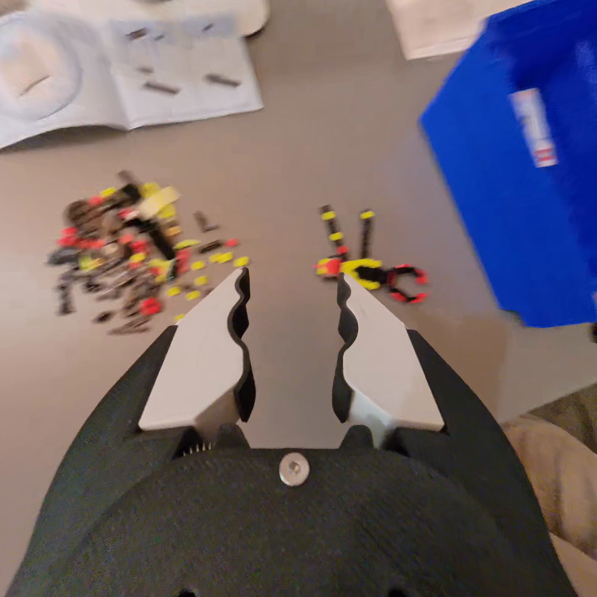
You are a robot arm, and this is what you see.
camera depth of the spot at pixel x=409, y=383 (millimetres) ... 72
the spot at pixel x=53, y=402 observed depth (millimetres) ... 233
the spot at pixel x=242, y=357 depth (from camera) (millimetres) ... 80
